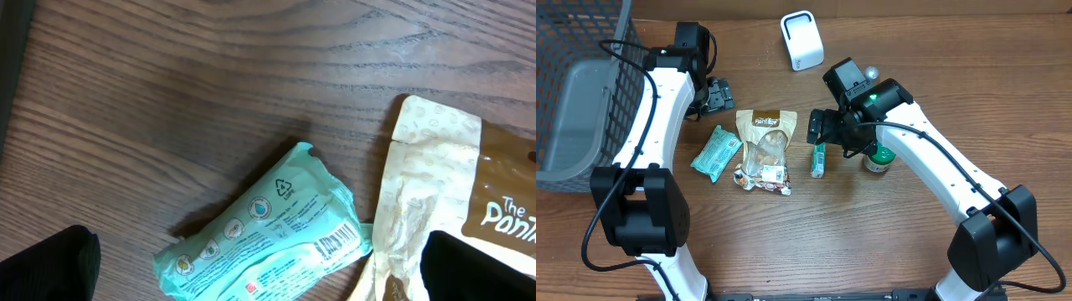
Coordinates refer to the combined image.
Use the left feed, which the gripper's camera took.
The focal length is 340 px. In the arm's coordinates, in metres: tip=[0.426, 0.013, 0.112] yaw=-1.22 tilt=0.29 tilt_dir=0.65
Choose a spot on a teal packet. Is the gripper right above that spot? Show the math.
Teal packet: at (266, 240)
Where the gripper would land: (271, 147)
Offset right in the picture: about -0.001 m
Offset up in the picture: about -0.050 m
Picture right, in the arm's axes = (cos(yaw), sin(yaw)) = (cos(-1.22), sin(-1.22)) = (0.344, -0.939)
Picture up, in the arm's axes = (-sin(yaw), cos(yaw)) = (0.939, 0.344)
Move = offset right * picture right + offset up * picture up = -0.001 * (0.344, -0.939) + (-0.050) * (0.939, 0.344) = (-0.047, -0.016) m
New position = tip + move = (0.426, 0.013) + (-0.047, -0.016) = (0.379, -0.003) m
Distance to move = sqrt((-0.047)^2 + (-0.016)^2) = 0.050 m
Lined up (within 0.02 m)? 0.050 >= 0.02, so no
